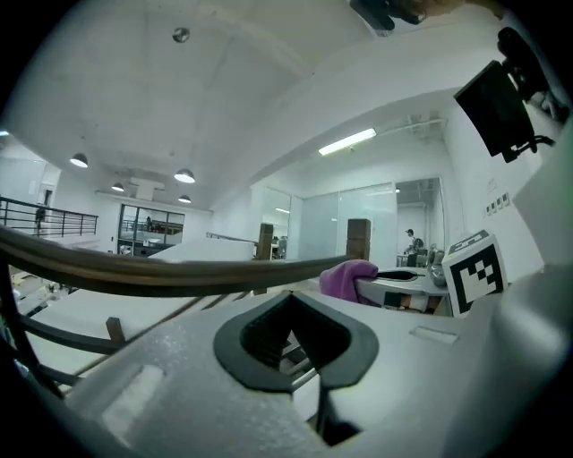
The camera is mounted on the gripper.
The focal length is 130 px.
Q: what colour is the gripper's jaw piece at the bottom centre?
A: Black or dark grey
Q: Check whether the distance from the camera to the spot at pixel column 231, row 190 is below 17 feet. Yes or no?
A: Yes.
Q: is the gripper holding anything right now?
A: No, there's nothing visible between its jaws.
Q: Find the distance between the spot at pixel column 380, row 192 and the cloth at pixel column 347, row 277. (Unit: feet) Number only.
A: 9.3
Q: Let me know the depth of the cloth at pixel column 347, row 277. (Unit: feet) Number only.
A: 0.6
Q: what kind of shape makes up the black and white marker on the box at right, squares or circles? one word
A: Squares
